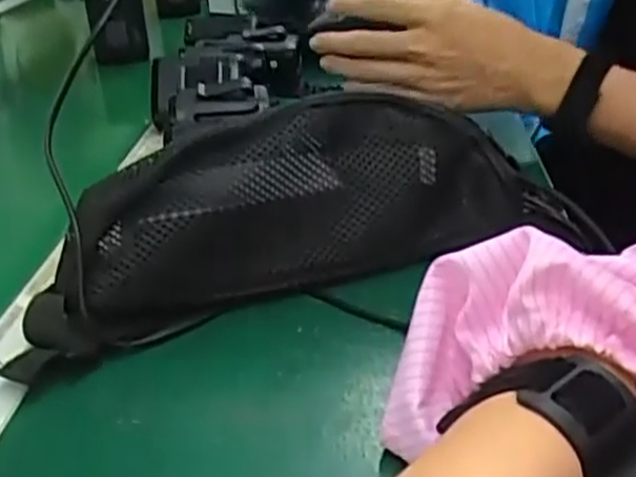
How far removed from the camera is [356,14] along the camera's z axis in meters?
0.57

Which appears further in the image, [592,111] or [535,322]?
[592,111]

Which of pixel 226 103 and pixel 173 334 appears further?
pixel 226 103

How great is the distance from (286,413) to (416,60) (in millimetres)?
315

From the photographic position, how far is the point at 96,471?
0.33m

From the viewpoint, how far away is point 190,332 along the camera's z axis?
1.357 ft

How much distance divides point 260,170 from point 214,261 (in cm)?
5.5

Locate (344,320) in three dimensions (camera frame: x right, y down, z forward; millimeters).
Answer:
(14, 45, 420)

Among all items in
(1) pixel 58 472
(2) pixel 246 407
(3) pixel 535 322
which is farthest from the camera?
(2) pixel 246 407

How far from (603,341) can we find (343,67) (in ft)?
1.26

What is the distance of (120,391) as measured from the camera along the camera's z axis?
36.9cm

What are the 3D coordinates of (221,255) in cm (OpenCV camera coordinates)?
(-5.3, 0.9, 42.3)

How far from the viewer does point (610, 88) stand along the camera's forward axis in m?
0.56

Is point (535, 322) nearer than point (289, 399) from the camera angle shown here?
Yes

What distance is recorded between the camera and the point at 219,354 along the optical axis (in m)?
0.40

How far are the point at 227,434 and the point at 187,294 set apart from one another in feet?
0.32

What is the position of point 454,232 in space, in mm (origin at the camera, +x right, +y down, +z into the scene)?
(83, -4, 473)

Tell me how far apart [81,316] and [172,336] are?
4.8 cm

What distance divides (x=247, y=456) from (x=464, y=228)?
21.1 cm

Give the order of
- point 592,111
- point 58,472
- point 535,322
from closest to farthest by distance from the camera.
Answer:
point 535,322, point 58,472, point 592,111

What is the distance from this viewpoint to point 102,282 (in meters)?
0.40

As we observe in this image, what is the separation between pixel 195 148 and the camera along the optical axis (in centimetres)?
42.1

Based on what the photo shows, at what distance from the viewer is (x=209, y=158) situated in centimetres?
42.0
